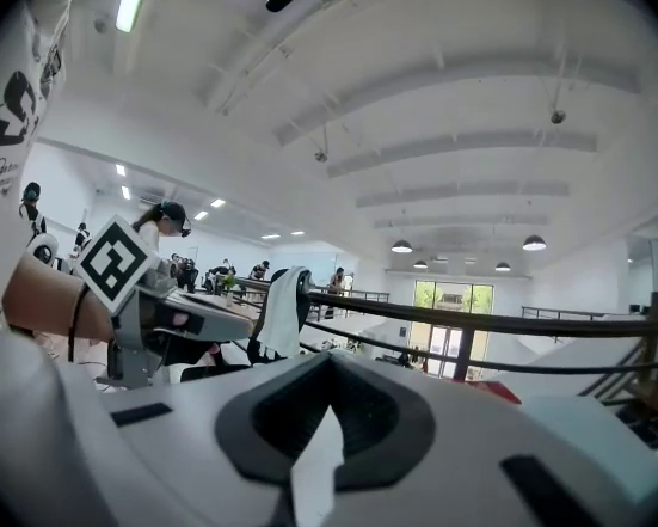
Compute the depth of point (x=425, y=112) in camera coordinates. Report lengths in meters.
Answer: 2.10
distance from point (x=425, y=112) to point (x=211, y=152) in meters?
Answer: 3.44
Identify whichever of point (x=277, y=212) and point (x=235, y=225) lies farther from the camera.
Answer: point (x=235, y=225)
